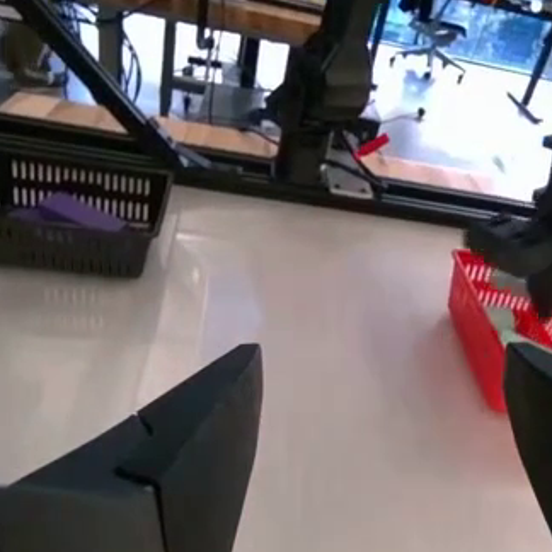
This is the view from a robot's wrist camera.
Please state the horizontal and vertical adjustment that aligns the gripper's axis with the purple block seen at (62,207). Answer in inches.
9.5 inches to the left and 1.9 inches down
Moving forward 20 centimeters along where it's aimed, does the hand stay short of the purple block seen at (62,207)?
yes
